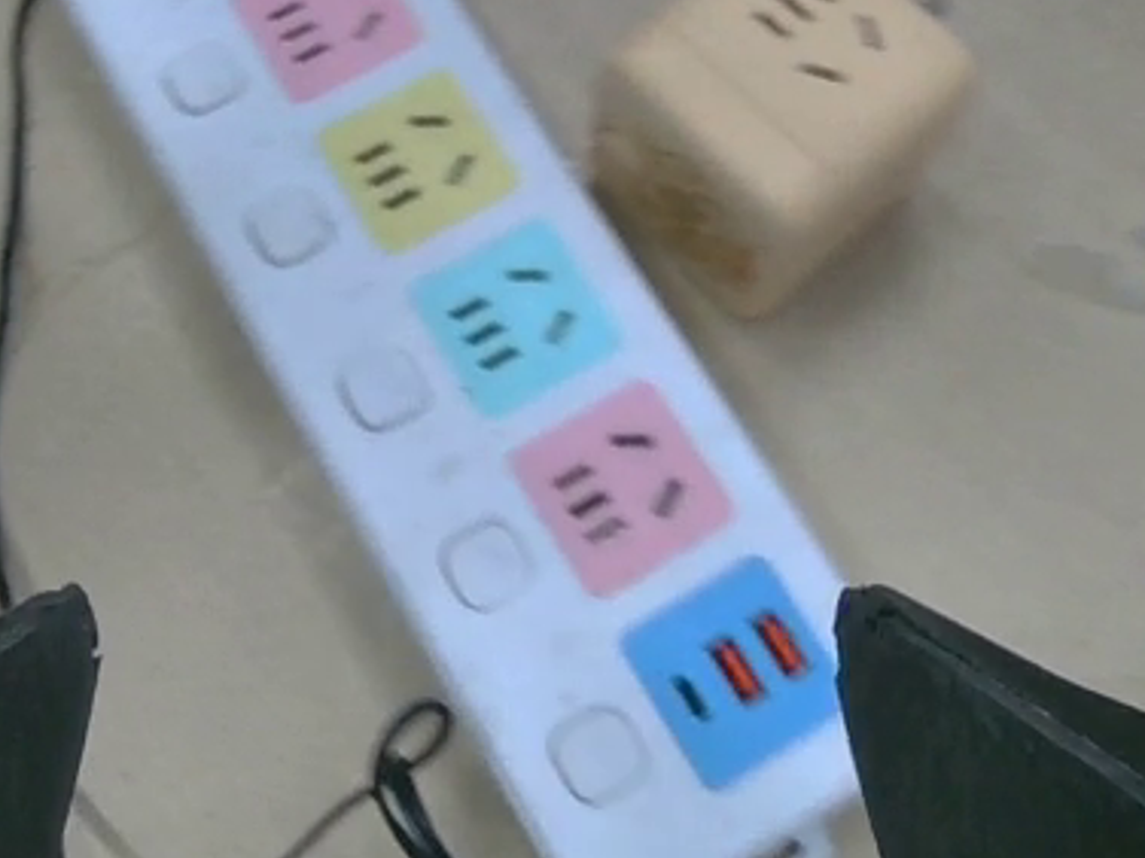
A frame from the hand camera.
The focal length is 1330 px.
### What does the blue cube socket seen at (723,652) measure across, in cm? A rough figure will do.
Close to 3cm.

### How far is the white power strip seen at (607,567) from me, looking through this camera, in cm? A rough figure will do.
About 26cm from the camera.

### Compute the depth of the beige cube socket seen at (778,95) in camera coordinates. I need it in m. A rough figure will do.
It's about 0.26m away.

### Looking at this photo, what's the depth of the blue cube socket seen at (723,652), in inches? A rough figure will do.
Around 10in.

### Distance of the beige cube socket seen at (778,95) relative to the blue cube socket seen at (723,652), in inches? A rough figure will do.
approx 4in

